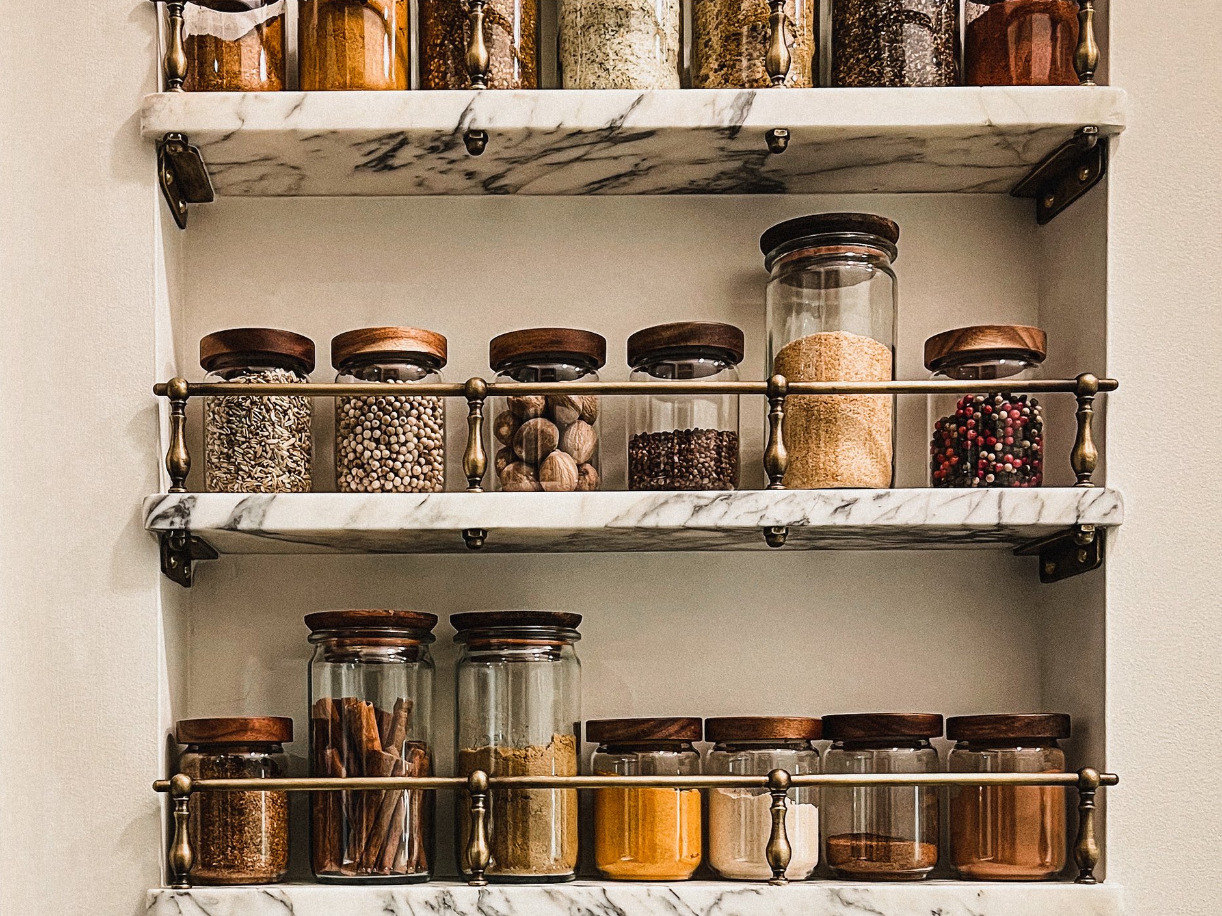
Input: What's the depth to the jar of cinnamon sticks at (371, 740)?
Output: 41.2 inches
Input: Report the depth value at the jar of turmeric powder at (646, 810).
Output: 41.1 inches
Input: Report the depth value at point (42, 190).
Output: 41.1 inches
